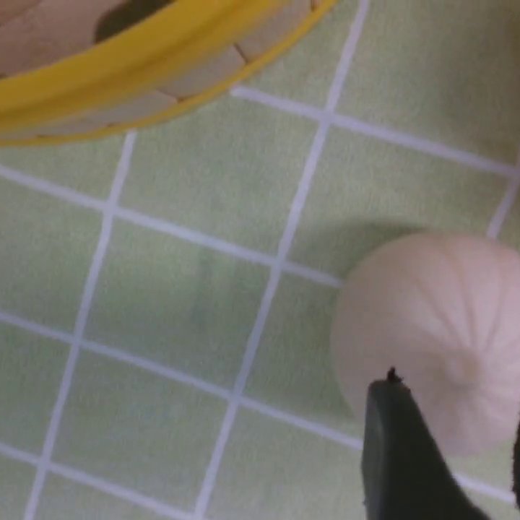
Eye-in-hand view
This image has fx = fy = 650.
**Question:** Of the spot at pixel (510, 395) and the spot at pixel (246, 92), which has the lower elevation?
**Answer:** The spot at pixel (246, 92).

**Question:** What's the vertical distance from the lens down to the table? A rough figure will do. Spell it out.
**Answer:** One hundred seventy millimetres.

